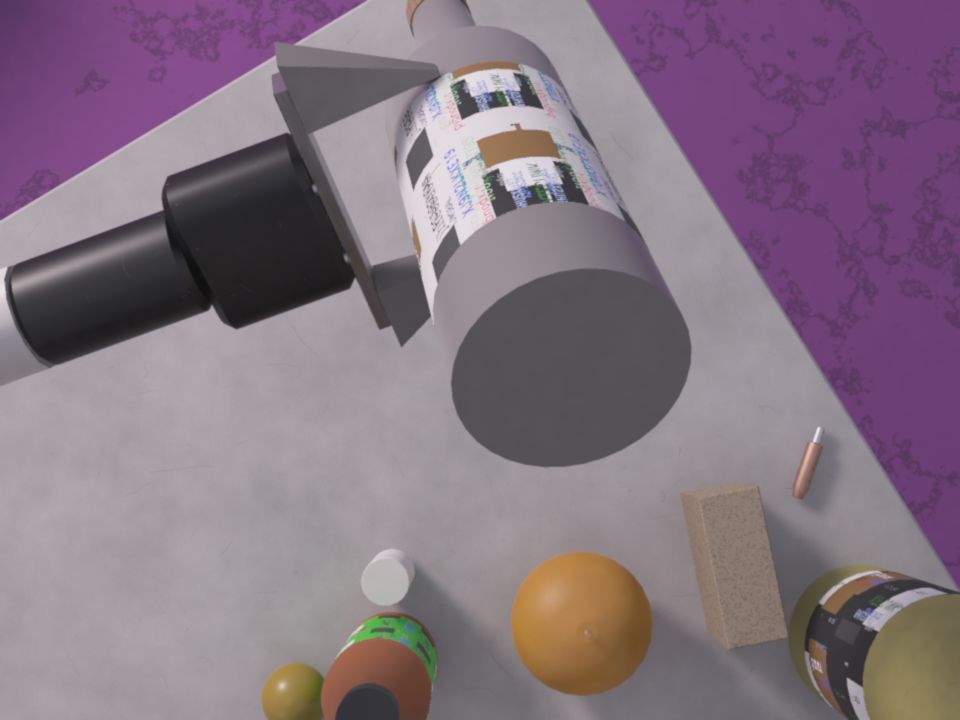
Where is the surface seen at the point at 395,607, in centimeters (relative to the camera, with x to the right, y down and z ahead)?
(-5.1, 14.9, 80.3)

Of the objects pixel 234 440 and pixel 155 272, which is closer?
pixel 155 272

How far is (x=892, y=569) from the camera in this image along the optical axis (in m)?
0.805

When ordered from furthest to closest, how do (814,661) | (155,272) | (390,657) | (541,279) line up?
(814,661) → (390,657) → (155,272) → (541,279)

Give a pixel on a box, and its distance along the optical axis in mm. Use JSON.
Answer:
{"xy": [734, 565], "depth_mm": 738}

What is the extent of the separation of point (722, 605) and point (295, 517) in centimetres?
25.8

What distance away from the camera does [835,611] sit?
72.7cm

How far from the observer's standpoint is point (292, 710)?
0.760m

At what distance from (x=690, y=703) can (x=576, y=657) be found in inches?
4.36

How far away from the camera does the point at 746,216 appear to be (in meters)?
1.429

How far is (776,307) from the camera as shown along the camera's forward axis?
814 millimetres

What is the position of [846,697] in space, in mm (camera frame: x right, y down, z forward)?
(187, 173, 682)

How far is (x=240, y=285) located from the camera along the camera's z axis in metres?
0.530

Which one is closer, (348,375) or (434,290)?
(434,290)

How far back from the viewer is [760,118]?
1.435 metres

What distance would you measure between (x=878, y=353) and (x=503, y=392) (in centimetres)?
109.1

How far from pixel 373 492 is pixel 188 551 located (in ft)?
0.384

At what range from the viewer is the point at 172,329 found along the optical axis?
0.813 m

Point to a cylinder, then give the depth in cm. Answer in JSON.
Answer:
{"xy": [388, 577], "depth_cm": 74.4}
